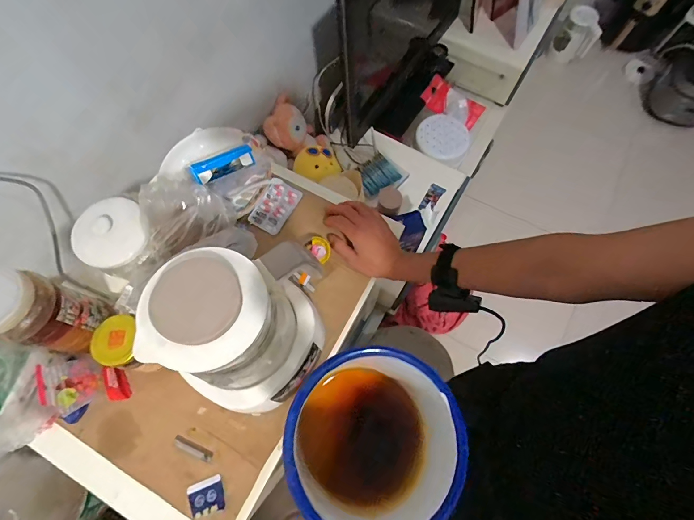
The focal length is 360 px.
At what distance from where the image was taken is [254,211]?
1.893 feet

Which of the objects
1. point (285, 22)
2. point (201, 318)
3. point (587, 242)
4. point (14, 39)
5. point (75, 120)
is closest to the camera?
point (201, 318)

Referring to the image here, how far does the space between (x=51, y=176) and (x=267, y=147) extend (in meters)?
0.57

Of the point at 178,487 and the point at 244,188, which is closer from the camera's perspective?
the point at 178,487

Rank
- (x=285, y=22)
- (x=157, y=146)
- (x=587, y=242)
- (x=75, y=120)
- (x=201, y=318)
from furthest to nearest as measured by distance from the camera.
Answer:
(x=285, y=22), (x=157, y=146), (x=75, y=120), (x=587, y=242), (x=201, y=318)

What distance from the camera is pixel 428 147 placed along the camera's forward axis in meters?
1.23

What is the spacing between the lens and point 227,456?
46.2 cm

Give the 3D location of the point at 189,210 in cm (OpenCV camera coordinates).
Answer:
(-20.4, -6.5, 46.0)

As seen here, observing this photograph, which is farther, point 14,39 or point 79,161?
point 79,161

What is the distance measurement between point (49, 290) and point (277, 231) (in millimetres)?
297

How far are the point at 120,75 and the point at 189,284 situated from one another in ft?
1.81

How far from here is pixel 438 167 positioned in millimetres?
1223

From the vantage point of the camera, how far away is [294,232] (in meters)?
0.58

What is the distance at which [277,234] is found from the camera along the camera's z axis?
58.1 cm

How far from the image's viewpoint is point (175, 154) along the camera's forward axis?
587 millimetres

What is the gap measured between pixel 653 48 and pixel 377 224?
2.26 m

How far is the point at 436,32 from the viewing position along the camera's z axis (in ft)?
5.19

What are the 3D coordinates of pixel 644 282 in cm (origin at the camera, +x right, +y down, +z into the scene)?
(27.1, 2.0, 32.3)

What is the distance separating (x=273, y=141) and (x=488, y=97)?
0.99 metres

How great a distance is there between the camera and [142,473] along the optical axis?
0.45 meters

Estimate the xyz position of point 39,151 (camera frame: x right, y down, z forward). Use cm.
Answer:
(-48.4, -17.0, 55.8)

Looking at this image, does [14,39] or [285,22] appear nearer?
[14,39]

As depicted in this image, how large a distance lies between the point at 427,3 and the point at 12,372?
166.1 centimetres
